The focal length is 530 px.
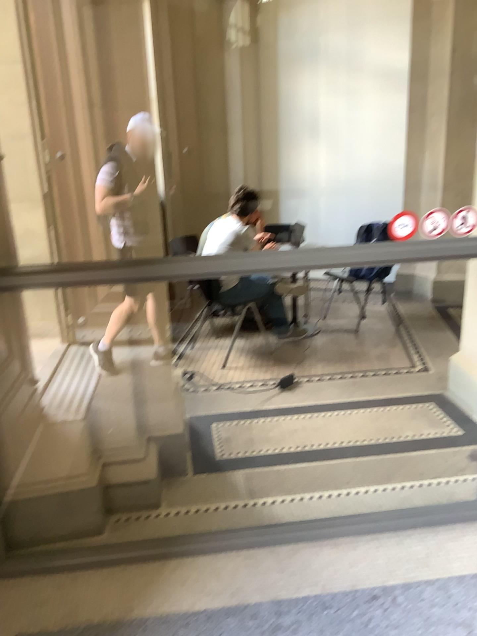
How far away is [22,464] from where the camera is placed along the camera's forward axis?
2117mm

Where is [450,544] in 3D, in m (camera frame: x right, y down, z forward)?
(0.83, 0.90, 2.08)

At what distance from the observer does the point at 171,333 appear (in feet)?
14.7

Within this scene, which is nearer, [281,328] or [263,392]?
[263,392]

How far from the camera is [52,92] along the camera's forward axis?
6.38ft

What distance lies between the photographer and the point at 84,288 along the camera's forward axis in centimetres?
213

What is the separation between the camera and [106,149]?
7.02ft

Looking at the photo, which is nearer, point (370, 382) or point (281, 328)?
point (370, 382)

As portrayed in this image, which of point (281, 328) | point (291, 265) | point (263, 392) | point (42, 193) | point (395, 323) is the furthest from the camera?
point (395, 323)

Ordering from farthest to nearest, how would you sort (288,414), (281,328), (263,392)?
(281,328) > (263,392) > (288,414)

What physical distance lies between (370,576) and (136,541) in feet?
2.99

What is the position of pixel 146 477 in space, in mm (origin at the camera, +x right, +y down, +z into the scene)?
(-414, 717, 2363)

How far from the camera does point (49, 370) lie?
2039mm

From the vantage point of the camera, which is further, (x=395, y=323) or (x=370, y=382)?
(x=395, y=323)

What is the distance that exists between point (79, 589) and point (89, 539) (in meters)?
0.25

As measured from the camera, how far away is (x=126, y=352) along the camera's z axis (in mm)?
2375

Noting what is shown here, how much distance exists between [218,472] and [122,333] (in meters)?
0.88

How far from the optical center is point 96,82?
78.8 inches

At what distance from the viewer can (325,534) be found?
7.05 ft

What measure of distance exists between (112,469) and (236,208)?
224 cm

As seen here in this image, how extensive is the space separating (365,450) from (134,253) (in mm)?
1582

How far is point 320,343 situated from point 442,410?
4.24 feet

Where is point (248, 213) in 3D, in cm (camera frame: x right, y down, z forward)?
(7, -76, 393)
